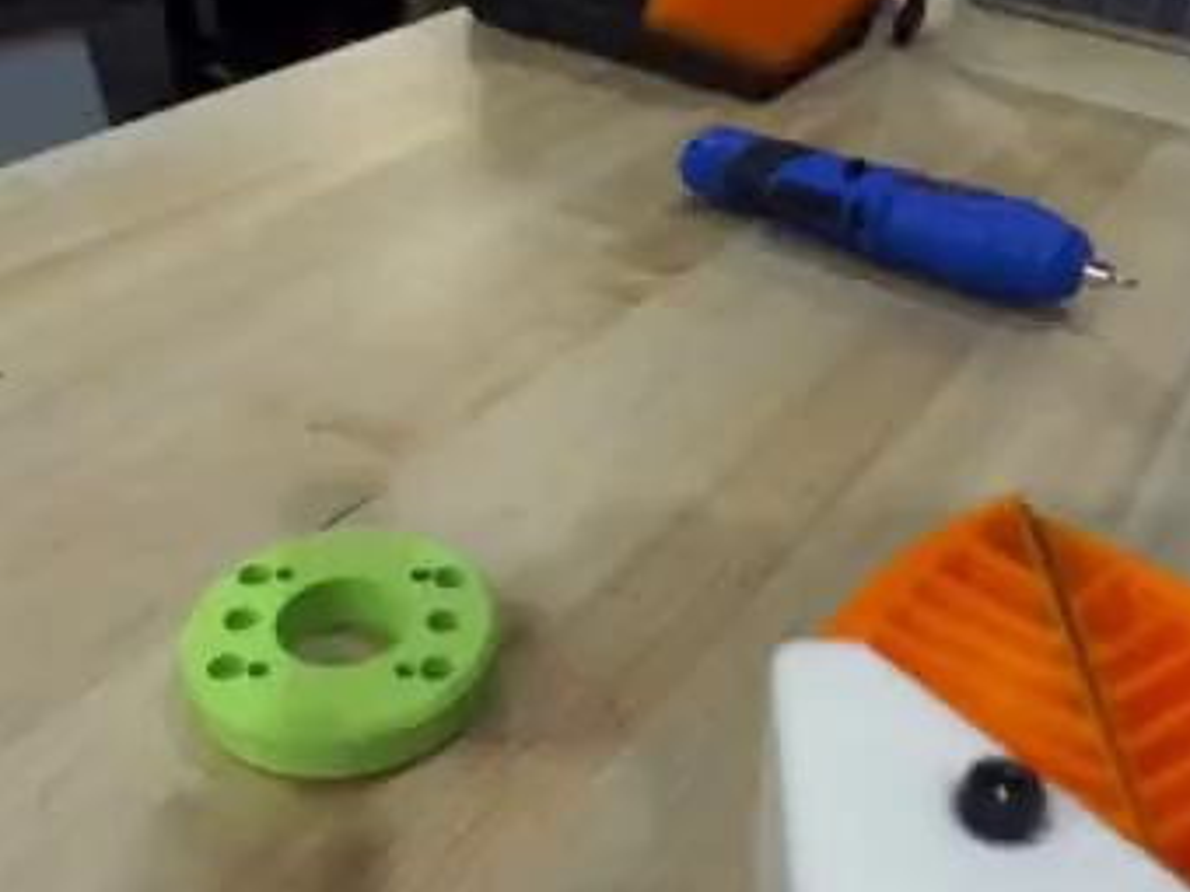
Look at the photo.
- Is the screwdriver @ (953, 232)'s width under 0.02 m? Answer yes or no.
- no
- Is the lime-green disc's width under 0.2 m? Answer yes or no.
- yes
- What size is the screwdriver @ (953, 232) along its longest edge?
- Maybe 0.224 m.
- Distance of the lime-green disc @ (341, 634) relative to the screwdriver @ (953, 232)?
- Around 0.336 m.
